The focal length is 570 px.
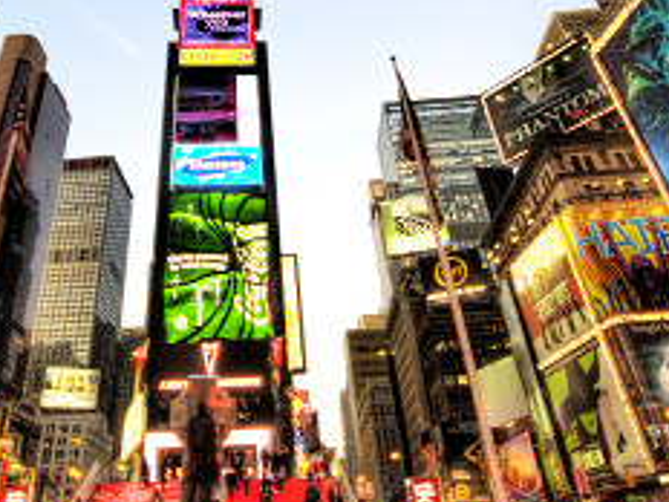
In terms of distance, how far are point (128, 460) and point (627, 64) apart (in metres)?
38.5

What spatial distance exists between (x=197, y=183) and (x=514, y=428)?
3170 cm

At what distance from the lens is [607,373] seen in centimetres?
3933

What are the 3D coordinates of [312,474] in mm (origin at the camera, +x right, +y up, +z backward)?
(-1069, -7596, -19759)

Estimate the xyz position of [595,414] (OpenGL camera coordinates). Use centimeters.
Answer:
(1618, -1058, -4098)

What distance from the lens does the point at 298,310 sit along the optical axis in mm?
55922

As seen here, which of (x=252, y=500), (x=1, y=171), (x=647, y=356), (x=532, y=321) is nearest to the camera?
(x=1, y=171)

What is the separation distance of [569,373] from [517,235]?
1276 centimetres

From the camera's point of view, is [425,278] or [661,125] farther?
[425,278]

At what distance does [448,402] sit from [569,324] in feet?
111

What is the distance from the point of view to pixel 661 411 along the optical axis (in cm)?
3725

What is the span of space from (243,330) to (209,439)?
12.3 meters

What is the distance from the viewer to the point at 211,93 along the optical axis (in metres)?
33.8

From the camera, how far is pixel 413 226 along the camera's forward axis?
67.0 m

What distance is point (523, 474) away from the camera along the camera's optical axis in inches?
1691

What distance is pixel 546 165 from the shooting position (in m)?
46.9

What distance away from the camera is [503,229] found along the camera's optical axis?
180 ft

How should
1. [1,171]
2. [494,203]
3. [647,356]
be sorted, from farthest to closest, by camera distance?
[494,203] → [647,356] → [1,171]

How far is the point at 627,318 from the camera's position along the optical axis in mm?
38961

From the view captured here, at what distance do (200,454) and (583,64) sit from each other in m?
17.7

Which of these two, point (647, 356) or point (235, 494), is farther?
point (647, 356)

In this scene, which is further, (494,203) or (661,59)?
(494,203)

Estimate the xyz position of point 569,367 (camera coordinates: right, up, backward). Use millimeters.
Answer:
(15454, -8054, -43273)
